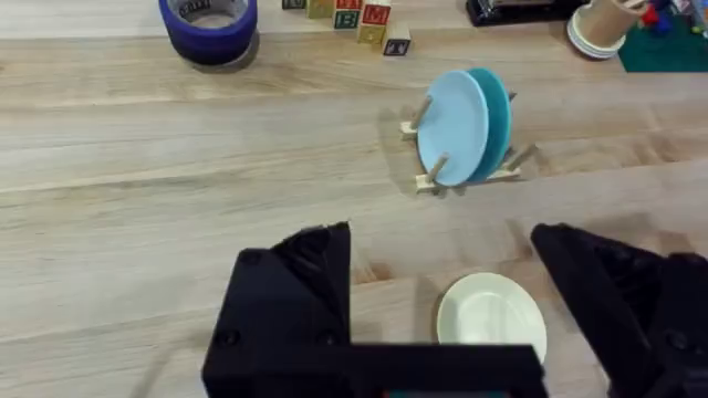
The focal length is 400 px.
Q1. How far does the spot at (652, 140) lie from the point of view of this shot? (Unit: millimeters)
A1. 535 millimeters

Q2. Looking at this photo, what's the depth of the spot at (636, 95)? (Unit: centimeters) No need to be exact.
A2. 56 centimeters

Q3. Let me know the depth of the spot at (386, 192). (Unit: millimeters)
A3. 447 millimeters

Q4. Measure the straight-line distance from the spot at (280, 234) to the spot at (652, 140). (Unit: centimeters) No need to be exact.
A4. 50 centimeters

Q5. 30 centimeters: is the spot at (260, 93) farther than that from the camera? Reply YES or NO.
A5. YES

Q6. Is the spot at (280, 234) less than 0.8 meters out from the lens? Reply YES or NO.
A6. YES

